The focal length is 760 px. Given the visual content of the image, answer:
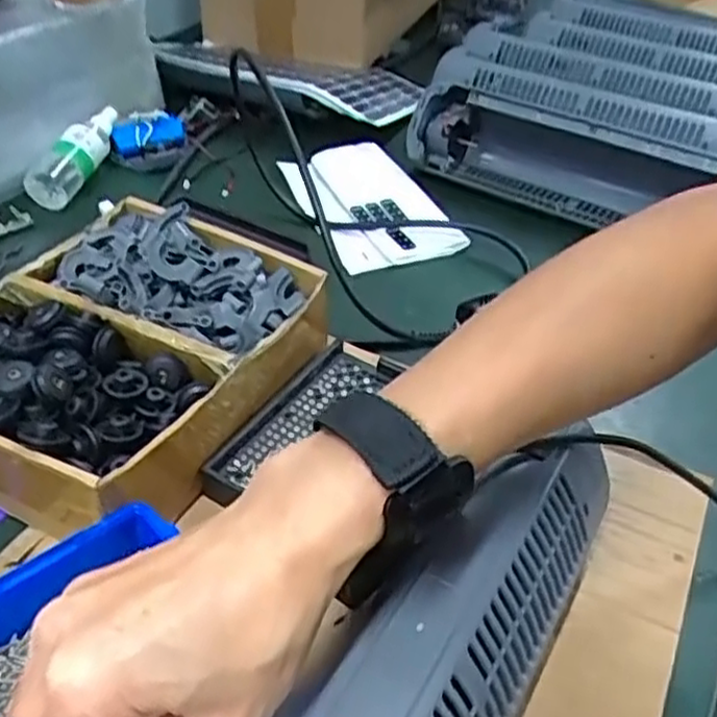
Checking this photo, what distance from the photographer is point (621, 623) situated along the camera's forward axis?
384 mm

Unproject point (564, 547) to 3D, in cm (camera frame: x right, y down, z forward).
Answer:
(9.5, 8.7, 35.2)

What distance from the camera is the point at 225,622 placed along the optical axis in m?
0.229

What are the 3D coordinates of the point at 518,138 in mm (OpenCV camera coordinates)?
(151, -208, 721)

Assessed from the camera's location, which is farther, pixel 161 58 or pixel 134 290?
pixel 161 58

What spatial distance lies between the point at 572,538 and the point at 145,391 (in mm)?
231

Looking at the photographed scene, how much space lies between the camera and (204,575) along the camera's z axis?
0.236 meters

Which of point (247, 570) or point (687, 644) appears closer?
point (247, 570)

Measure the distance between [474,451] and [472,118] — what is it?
0.539 meters

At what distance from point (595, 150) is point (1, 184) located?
0.525 metres

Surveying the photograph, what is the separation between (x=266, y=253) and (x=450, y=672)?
0.293m

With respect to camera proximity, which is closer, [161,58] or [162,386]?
[162,386]

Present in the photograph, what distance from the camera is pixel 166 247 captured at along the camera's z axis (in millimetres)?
477

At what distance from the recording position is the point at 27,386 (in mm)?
388

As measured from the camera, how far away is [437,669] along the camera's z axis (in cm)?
27.8

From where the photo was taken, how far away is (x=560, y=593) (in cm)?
34.9

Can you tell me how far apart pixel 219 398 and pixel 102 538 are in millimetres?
113

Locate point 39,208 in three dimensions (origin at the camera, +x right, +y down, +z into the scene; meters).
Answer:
(-0.278, -0.130, 0.664)

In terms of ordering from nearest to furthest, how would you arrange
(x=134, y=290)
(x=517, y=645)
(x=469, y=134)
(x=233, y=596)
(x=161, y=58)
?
1. (x=233, y=596)
2. (x=517, y=645)
3. (x=134, y=290)
4. (x=469, y=134)
5. (x=161, y=58)

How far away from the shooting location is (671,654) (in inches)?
14.59

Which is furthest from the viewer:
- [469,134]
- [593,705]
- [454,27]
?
[454,27]

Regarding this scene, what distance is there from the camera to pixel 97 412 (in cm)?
39.1

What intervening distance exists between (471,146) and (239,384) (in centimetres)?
40.2
